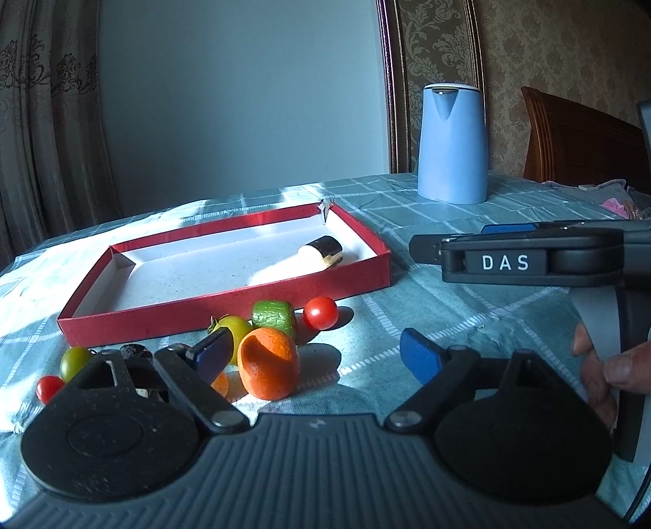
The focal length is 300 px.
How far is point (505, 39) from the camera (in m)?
0.858
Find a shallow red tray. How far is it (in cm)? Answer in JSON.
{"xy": [228, 304], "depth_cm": 23.0}
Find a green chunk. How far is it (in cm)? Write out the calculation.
Pixel: (274, 318)
Edge pixels: (252, 308), (296, 322)
Span in pixels = sqrt((296 - 252)^2 + (322 - 308)^2) = 46 px
True span ≈ 3.3 cm
Distance from the camera = focal length * true span / span in pixels = 300 * 3.3 / 46 = 21.5 cm
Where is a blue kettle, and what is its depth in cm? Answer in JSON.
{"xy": [451, 144], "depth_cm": 49.2}
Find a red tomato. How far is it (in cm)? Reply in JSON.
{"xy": [320, 313], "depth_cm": 22.6}
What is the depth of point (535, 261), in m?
0.097
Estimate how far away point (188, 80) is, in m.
1.010
